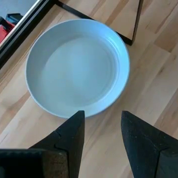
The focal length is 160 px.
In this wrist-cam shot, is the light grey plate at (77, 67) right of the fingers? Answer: no
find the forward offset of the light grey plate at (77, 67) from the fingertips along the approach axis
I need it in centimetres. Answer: 22.1 cm
